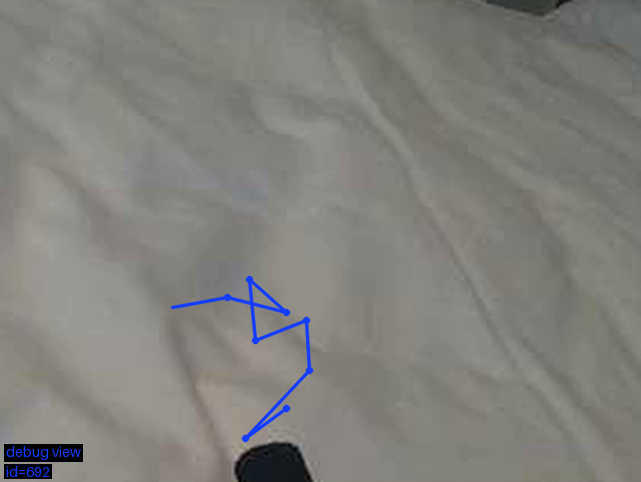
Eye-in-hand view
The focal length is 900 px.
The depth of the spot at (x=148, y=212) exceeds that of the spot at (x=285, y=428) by 10.7cm.
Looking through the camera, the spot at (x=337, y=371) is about 31.7cm away.
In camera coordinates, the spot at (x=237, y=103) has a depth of 54.6cm.
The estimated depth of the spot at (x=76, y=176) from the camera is 38.1cm.
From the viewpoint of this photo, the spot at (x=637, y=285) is 51.2cm away.
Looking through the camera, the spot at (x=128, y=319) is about 29.6cm away.
